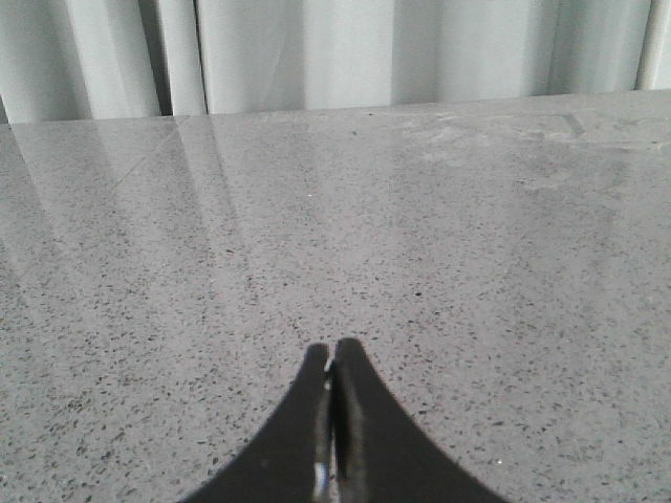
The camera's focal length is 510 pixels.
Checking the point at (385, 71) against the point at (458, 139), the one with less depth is the point at (458, 139).
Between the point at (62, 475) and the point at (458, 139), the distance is 0.441 metres.
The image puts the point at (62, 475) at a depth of 0.196 metres.
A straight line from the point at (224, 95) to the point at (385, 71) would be 0.207 metres long.
